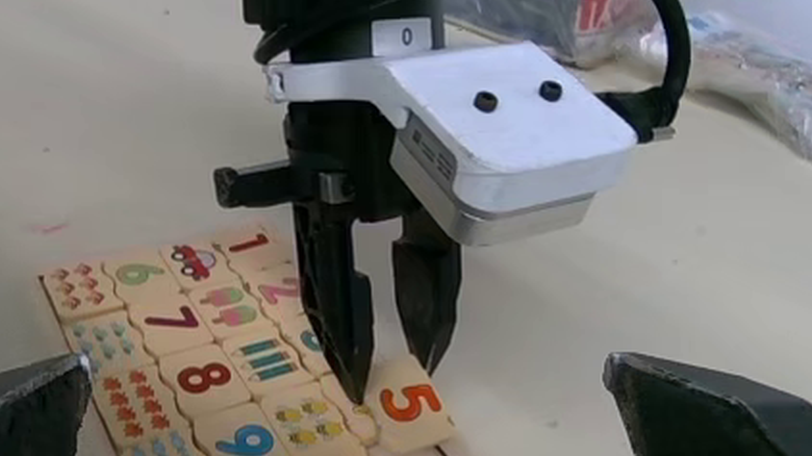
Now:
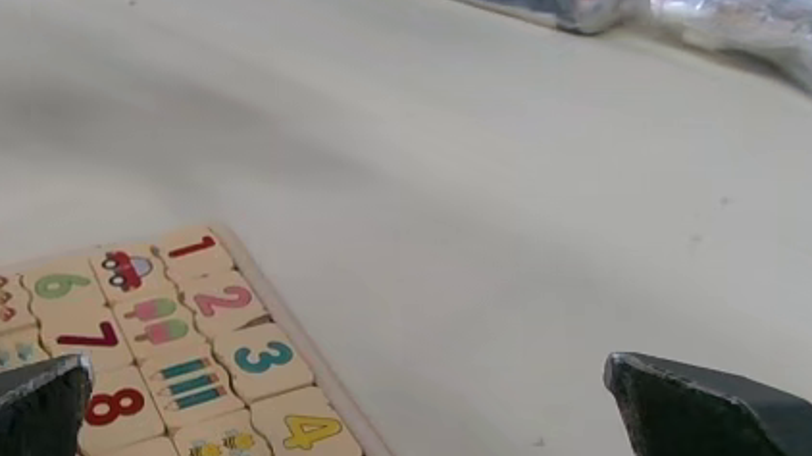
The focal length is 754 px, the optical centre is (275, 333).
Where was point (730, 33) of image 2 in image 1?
[709, 76]
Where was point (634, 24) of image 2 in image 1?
[623, 61]
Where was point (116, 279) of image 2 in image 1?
[187, 270]
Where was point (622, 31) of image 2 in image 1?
[613, 67]
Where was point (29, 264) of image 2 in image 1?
[108, 254]
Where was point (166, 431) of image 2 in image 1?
[253, 399]
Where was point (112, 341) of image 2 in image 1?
[193, 323]
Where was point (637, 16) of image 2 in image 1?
[627, 54]
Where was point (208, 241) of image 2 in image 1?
[262, 238]
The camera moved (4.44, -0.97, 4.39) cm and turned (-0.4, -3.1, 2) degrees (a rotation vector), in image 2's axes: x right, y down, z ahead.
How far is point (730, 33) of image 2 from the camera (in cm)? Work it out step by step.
Match in image 1: (709, 76)
Lens distortion: too large to triangulate
Depth by eye ~ 49.3 cm
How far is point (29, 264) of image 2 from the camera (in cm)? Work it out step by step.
Match in image 1: (108, 254)
Lens distortion: small
Corrected for the turn = (108, 254) rotated by (0.4, 3.1, -2) degrees = (148, 255)
Disparity in x = 148 - 29 = 119 px
Pixels from centre = 148 - 275 = -127 px
Depth = (focal length * move right - pixels from centre * move ahead) / disparity = (754 * 4.44 - (-127) * 4.39) / 119 = (3347.76 - (-557.53)) / 119 = 3905.29 / 119 = 32.8 cm
